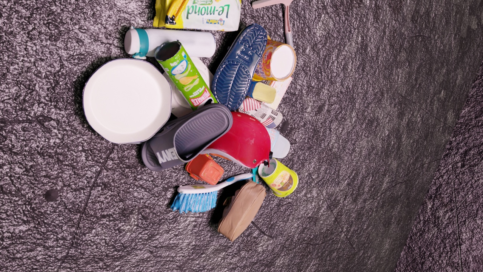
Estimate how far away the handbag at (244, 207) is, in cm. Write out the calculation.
Edge pixels: (256, 183), (222, 234)
Real size ≈ 20.4 cm
Size in pixels = √((256 - 222)² + (234 - 183)²) = 61 px
Focal length ≈ 350 px
Depth = focal length × real size / size in pixels = 350 × 20.4 / 61 = 117.0 cm
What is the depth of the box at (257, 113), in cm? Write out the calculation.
Edge pixels: (242, 102), (280, 123)
Real size ≈ 13.2 cm
Size in pixels = √((280 - 242)² + (123 - 102)²) = 43 px
Depth = focal length × real size / size in pixels = 350 × 13.2 / 43 = 107.4 cm
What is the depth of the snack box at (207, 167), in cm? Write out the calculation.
Edge pixels: (192, 159), (217, 182)
Real size ≈ 10.1 cm
Size in pixels = √((217 - 192)² + (182 - 159)²) = 34 px
Depth = focal length × real size / size in pixels = 350 × 10.1 / 34 = 104.0 cm
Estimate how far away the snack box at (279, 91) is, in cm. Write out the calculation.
Edge pixels: (276, 81), (276, 109)
Real size ≈ 9.6 cm
Size in pixels = 109 - 81 = 28 px
Depth = focal length × real size / size in pixels = 350 × 9.6 / 28 = 120.0 cm
